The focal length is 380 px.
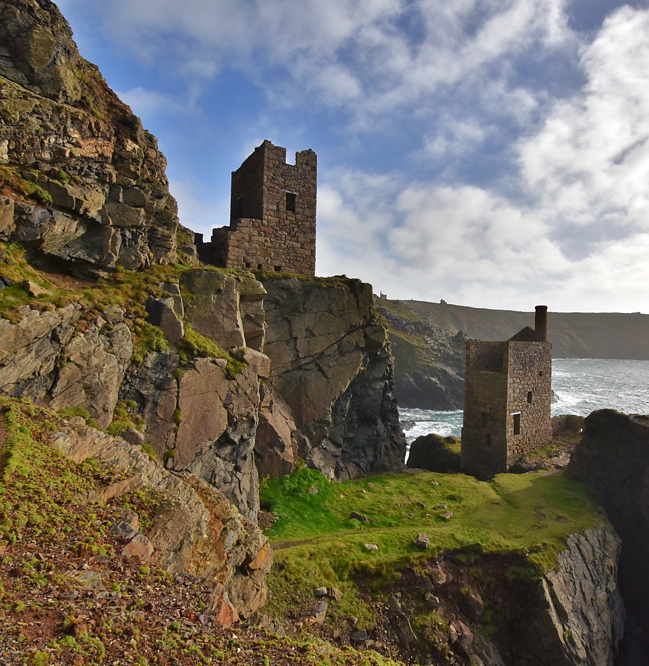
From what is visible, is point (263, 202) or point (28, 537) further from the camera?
point (263, 202)

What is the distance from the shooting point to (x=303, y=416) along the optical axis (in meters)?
19.8

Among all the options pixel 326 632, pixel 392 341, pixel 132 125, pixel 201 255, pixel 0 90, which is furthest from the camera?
pixel 392 341

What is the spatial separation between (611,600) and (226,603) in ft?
54.5

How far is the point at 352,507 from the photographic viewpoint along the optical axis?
16.4m

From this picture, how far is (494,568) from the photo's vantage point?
13.0 m

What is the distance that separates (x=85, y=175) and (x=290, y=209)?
37.0 ft

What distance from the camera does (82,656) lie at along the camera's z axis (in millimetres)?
4160

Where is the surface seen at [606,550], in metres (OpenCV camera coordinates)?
(11.54, 8.90, 15.76)

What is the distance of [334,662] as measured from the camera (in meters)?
5.50

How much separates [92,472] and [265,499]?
31.0 feet

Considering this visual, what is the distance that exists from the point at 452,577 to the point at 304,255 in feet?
54.8

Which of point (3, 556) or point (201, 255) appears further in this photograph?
point (201, 255)

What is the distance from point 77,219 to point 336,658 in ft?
44.5

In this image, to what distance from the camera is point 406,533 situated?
45.5 feet

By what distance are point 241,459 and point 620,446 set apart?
19.2 meters

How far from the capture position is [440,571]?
12367mm

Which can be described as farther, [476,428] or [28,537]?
[476,428]

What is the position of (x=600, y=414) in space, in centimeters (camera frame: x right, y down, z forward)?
(1527, 452, 2130)

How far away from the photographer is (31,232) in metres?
11.2

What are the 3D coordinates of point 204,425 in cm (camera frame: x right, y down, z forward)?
(-400, 308, 1283)

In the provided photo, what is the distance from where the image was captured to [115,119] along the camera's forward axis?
51.0 ft

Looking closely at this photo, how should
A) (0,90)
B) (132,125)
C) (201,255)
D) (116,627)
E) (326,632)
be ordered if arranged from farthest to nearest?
(201,255)
(132,125)
(0,90)
(326,632)
(116,627)
